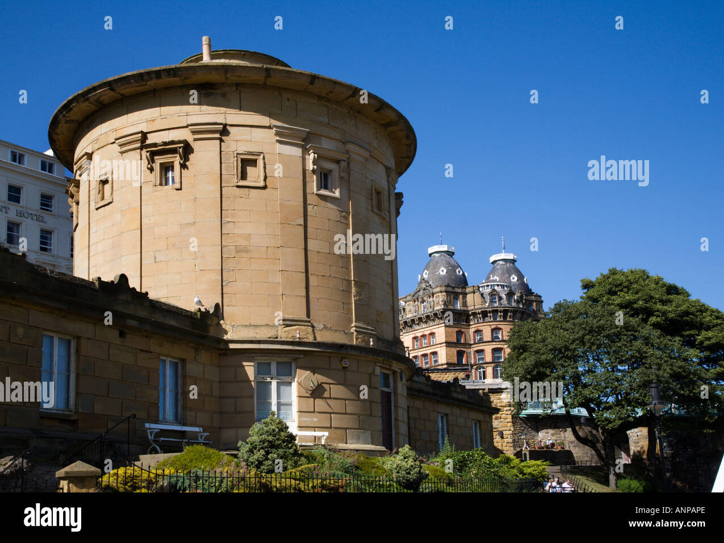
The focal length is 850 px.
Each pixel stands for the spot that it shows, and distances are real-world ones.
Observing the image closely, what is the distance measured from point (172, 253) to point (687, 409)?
124 ft

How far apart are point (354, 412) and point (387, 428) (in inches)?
98.9

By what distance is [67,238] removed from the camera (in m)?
66.1

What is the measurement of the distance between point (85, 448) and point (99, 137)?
41.7ft

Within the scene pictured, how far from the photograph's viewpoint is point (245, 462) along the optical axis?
20977 millimetres

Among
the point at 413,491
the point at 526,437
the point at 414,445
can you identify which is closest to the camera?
the point at 413,491

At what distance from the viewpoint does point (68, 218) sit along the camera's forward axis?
2616 inches

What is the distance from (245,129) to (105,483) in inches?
544

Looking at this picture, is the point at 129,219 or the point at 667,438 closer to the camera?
the point at 129,219

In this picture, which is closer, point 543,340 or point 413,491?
point 413,491

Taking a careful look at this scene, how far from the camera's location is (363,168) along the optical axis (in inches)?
1174

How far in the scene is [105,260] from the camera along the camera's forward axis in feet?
91.5

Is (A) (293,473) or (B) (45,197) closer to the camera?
(A) (293,473)

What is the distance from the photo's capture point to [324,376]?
26.4m

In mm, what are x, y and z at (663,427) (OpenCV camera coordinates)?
(19689, 10178, 55379)

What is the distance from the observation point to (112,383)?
21.3m

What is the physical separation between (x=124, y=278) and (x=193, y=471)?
228 inches

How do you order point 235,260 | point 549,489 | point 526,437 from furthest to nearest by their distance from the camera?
point 526,437, point 549,489, point 235,260

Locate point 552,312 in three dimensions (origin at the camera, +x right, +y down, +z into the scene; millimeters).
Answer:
(12533, 2675, 55900)

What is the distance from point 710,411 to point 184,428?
42.4 metres

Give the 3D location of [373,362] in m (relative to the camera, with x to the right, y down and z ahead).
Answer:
(0.39, 3.01, 28.06)

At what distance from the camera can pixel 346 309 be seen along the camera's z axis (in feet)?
91.5

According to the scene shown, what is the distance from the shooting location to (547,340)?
52341 millimetres
